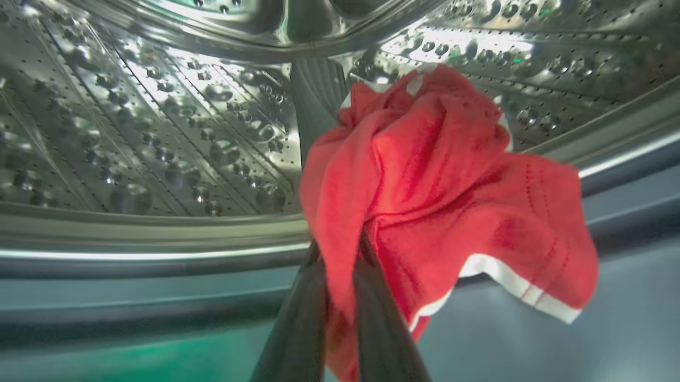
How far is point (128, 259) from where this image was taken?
0.394 feet

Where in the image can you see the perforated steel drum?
(159,132)

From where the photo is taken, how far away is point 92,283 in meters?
0.113

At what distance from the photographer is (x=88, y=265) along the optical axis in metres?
0.114
